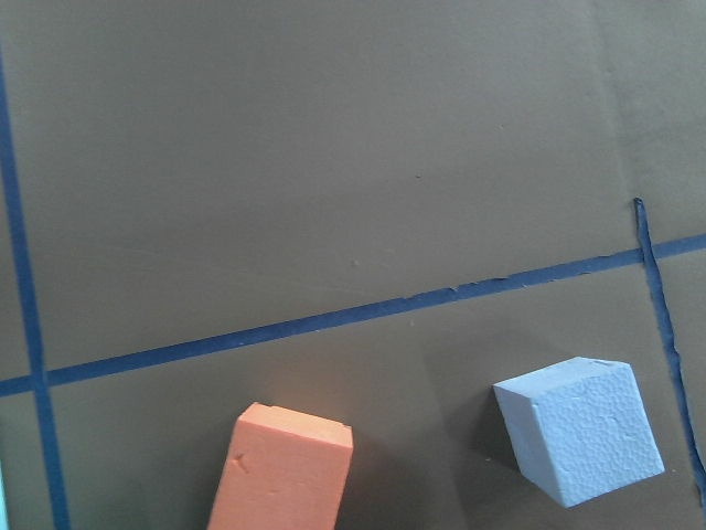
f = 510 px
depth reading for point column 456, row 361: 33.2 cm
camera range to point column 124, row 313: 32.4 cm
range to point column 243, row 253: 33.1 cm
